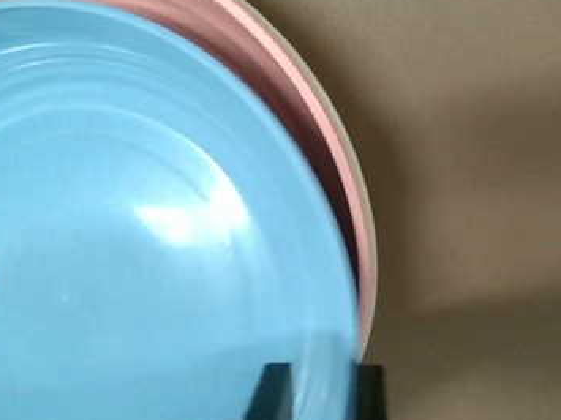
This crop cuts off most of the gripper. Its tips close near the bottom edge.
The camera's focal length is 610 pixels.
- In a straight line, how far is the pink plate at (259, 37) from the fingertips? Tell me briefly.
- That's about 3.9 inches.
